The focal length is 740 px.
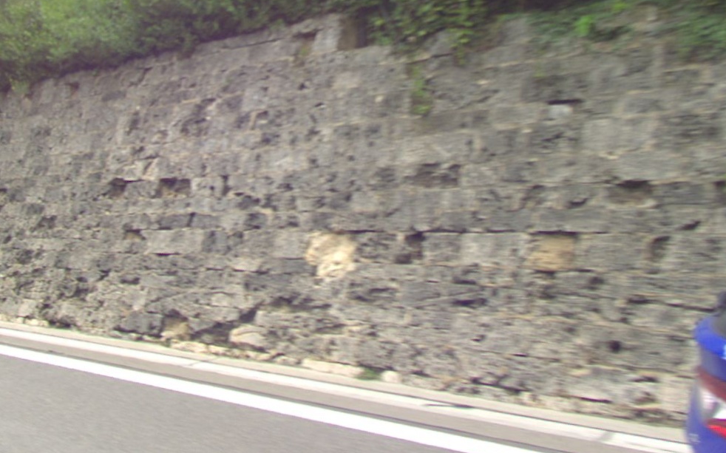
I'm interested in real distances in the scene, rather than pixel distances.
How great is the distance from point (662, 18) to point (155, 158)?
6076 millimetres

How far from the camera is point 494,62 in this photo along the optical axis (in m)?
7.50

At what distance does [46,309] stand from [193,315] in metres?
3.00

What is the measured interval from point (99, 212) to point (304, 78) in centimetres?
356

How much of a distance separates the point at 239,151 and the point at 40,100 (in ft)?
16.8

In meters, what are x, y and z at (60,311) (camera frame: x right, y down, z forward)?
(-4.11, 1.14, 9.56)

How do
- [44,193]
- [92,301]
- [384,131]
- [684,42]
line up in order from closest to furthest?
[684,42] < [384,131] < [92,301] < [44,193]

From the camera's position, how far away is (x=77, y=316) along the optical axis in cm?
937

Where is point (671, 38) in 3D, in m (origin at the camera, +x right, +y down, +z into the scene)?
(2.54, -1.54, 6.68)

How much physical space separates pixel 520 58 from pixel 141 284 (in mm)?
5032

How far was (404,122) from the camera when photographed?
7725mm

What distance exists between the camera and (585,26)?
7.25 m

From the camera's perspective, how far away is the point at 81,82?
11419 millimetres

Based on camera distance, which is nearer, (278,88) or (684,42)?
(684,42)

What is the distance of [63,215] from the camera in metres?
10.3

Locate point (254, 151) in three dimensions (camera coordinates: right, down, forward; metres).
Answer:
(-1.30, -0.88, 8.76)

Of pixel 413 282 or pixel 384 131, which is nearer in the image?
pixel 413 282

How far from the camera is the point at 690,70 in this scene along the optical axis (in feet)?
21.1

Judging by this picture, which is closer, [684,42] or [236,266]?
[684,42]

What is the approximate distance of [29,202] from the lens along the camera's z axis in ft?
35.9

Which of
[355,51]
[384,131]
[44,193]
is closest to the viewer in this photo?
[384,131]

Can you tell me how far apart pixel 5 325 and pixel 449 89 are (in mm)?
7090

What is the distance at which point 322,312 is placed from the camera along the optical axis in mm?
7413
